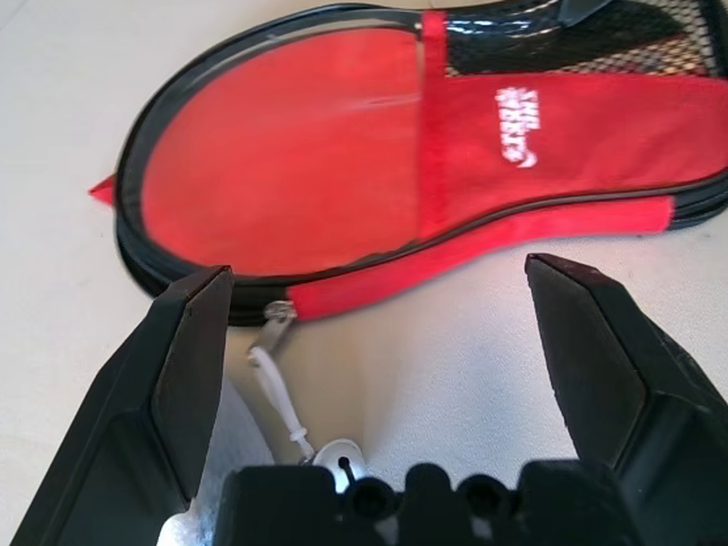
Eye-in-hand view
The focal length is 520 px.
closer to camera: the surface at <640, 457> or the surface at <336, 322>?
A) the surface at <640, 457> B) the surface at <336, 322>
A
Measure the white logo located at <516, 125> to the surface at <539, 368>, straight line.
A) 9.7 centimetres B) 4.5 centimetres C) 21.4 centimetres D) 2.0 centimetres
A
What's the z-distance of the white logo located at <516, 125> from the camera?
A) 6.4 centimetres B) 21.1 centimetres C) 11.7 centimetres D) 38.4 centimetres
B
